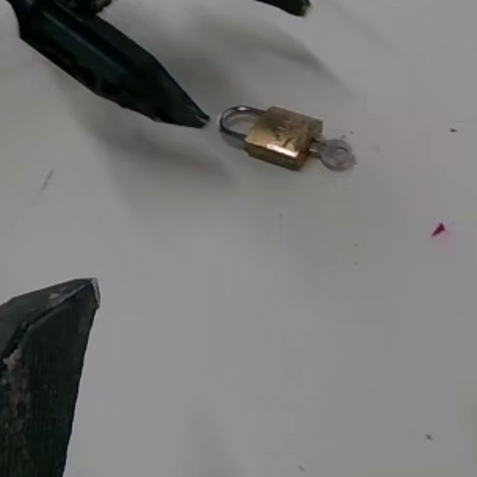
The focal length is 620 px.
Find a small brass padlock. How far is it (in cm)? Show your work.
Position in the image: (283, 137)
Edges: (219, 118), (353, 158)
Size in the image = sqrt((353 - 219)**2 + (158 - 118)**2) = 140 px
Physical size ~ 5.8 cm
Distance = focal length * physical size / size in the image = 620 * 5.8 / 140 = 25.7 cm
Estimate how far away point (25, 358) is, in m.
0.073
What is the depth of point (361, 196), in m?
0.227
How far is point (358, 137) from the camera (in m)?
0.246
